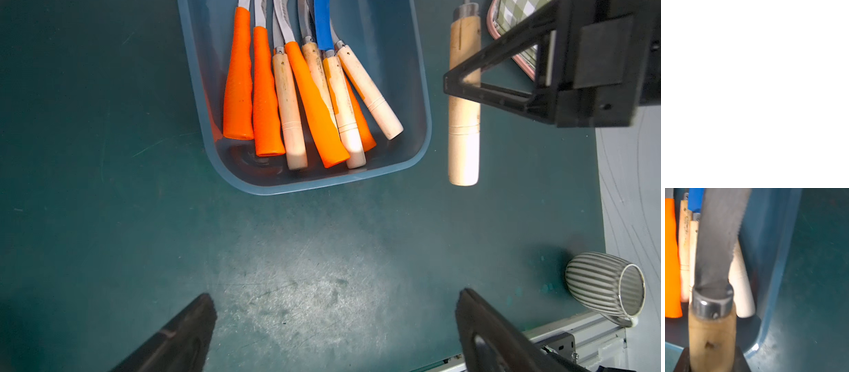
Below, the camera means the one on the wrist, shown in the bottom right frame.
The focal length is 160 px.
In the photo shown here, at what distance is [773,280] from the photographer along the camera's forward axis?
151 mm

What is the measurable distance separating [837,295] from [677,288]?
195 millimetres

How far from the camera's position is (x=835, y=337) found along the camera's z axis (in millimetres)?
244

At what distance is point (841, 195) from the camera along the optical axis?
0.682 ft

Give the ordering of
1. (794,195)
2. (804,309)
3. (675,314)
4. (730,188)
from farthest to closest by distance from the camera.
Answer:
(804,309) → (675,314) → (794,195) → (730,188)

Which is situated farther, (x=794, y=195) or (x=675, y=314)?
(x=675, y=314)

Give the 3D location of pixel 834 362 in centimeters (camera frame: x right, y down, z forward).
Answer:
(9.1, 9.6, 25.1)

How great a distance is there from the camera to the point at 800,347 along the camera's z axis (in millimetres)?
247

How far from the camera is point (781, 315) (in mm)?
237

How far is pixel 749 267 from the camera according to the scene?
21.4 centimetres

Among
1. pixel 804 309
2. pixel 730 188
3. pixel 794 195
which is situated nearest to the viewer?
pixel 730 188

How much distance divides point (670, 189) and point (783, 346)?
0.246 metres

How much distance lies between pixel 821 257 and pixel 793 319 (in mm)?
81

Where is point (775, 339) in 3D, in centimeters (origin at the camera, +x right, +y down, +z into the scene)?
(2.2, 7.6, 24.5)

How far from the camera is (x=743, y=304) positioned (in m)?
0.193

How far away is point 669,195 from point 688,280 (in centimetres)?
10.7

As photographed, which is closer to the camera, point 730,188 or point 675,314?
point 730,188

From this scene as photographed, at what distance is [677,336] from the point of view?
18.0cm

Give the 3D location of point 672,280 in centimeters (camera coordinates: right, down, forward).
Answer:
(-10.5, 0.2, 18.4)

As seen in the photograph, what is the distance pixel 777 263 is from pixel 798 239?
82 mm

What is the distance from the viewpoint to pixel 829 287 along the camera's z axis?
230 millimetres

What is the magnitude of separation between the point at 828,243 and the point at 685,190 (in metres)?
0.187
